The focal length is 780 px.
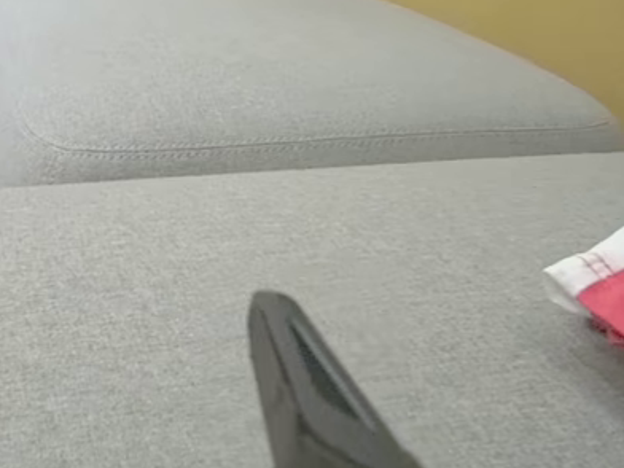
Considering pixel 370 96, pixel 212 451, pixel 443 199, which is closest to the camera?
pixel 212 451

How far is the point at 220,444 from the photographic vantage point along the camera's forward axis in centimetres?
23.4

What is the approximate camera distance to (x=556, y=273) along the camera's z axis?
29.3 centimetres

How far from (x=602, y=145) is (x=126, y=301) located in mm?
585

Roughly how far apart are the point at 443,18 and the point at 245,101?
530 millimetres

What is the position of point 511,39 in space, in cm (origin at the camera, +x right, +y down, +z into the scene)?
(22.0, -22.1, 98.8)

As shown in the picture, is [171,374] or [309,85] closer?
[171,374]

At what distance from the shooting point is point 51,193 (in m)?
0.403

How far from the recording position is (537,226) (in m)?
0.404

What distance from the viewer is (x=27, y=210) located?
0.375m

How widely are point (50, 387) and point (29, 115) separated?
43.7 cm

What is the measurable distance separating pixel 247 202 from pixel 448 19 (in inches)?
30.22

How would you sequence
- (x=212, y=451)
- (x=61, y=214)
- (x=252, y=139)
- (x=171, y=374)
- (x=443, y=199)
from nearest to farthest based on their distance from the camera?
(x=212, y=451), (x=171, y=374), (x=61, y=214), (x=443, y=199), (x=252, y=139)

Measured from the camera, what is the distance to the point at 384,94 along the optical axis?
70.3 centimetres

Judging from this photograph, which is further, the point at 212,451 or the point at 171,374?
the point at 171,374

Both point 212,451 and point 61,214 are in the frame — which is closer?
point 212,451

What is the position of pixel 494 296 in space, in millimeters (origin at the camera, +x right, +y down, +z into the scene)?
(69, 26, 334)

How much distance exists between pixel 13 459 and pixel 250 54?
22.19 inches

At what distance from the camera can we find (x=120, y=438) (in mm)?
228

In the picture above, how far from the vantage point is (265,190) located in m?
0.429

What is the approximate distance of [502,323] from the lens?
0.317 m

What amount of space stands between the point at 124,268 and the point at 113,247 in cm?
2.1

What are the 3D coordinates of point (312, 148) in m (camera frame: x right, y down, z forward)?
(-0.001, -0.066, 0.644)
